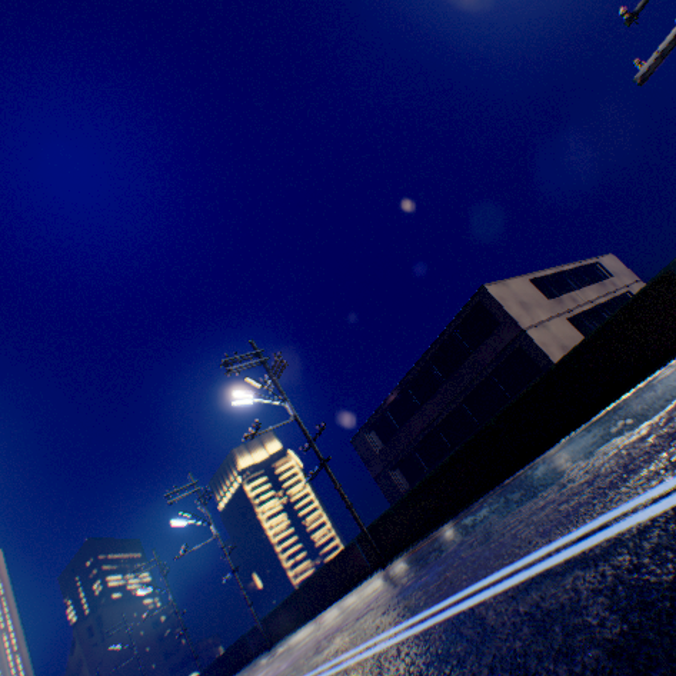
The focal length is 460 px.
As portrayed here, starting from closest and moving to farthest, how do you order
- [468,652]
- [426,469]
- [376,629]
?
1. [468,652]
2. [376,629]
3. [426,469]

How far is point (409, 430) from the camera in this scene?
28.6 metres

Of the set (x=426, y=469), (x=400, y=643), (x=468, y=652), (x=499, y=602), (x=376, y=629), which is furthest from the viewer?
(x=426, y=469)

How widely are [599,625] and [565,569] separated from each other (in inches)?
30.5

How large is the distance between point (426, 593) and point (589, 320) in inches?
998

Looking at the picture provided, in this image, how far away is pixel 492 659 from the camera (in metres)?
1.87

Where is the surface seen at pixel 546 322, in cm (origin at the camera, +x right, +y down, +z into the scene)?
(1090, -90, 2263)

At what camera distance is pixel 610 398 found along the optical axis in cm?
926

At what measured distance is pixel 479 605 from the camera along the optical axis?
8.96 feet

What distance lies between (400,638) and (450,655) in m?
1.41

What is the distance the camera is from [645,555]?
164 centimetres

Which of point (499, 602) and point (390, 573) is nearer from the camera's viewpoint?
point (499, 602)

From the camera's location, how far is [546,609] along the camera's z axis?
1898 mm

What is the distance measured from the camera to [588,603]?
165cm

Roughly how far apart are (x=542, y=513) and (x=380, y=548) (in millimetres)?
13756

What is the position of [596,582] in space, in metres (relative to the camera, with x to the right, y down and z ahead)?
(1.01, 0.93, 1.76)

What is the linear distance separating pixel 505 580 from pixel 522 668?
1289 millimetres

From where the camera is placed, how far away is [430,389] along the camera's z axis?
90.0ft

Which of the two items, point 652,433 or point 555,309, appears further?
point 555,309

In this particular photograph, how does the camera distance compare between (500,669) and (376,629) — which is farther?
(376,629)

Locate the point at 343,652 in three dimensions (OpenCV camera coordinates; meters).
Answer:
(0.11, 3.17, 5.02)

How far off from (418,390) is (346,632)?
22329 mm

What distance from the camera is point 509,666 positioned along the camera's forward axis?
66.5 inches
